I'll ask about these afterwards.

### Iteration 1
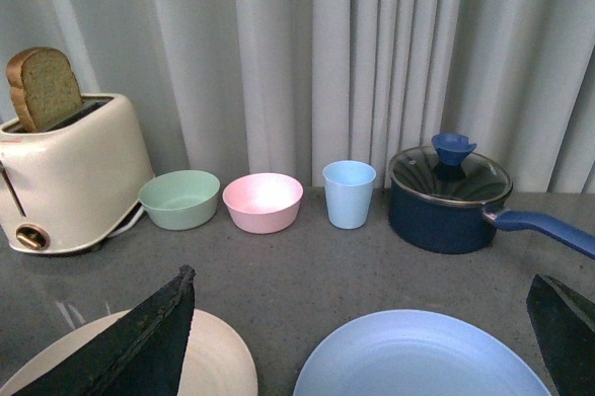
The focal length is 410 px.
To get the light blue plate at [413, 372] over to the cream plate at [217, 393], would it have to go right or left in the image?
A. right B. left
B

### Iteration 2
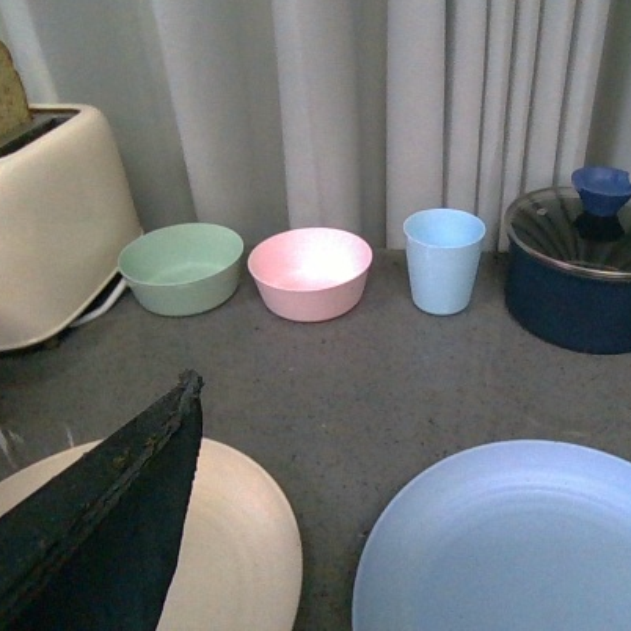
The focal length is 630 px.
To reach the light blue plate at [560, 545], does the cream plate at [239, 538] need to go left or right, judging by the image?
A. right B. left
A
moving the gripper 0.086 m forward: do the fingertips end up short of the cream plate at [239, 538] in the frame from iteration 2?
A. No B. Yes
B
